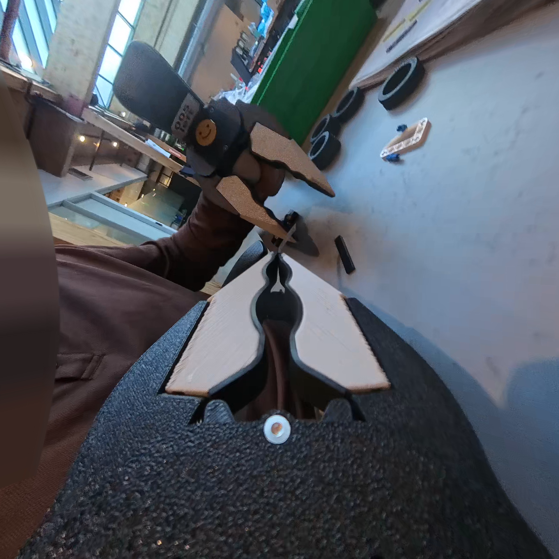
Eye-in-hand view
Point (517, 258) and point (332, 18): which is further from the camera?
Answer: Point (332, 18).
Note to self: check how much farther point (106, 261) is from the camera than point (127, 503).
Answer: ~299 mm.
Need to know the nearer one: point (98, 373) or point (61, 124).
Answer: Point (98, 373).
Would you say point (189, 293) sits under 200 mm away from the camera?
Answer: No.
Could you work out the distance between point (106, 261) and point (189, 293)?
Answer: ~122 mm.
